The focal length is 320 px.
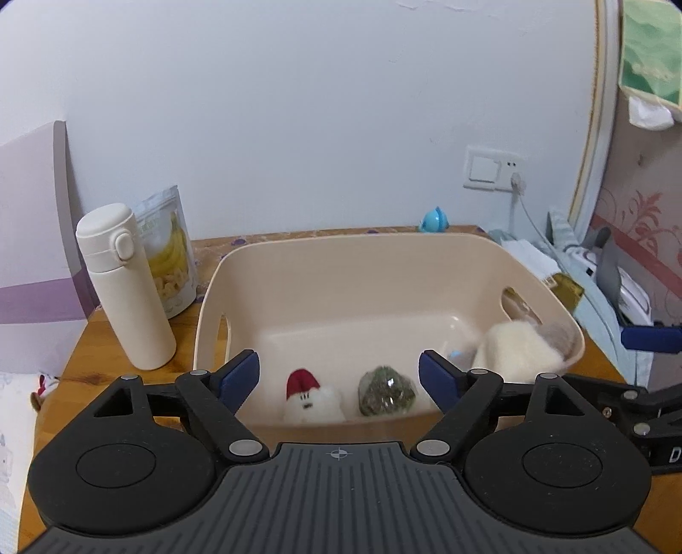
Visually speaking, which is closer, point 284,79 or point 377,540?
point 377,540

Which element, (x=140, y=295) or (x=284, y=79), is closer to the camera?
(x=140, y=295)

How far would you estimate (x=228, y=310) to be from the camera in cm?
28.2

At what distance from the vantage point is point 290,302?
34.7 cm

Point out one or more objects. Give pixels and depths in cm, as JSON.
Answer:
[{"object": "herb bag", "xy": [386, 390], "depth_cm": 26.7}, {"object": "beige bin", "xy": [299, 264], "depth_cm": 32.7}, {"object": "wooden table", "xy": [111, 362], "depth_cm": 30.7}]

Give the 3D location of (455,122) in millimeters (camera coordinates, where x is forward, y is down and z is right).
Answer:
(532, -303, 224)

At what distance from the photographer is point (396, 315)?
0.383m

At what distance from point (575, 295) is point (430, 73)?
0.442m

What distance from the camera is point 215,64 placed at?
0.402 m

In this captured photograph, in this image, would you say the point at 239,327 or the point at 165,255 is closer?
the point at 239,327

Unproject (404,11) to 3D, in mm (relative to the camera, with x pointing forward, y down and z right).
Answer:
(396, -464, 112)

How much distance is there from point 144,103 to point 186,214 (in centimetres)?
22.7

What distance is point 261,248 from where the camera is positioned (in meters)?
0.308

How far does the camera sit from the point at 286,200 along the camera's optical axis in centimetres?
56.4

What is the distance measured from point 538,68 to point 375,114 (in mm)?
406

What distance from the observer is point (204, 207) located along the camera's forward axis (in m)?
0.537

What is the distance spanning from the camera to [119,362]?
31.0 cm

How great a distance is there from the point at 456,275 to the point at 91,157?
642mm
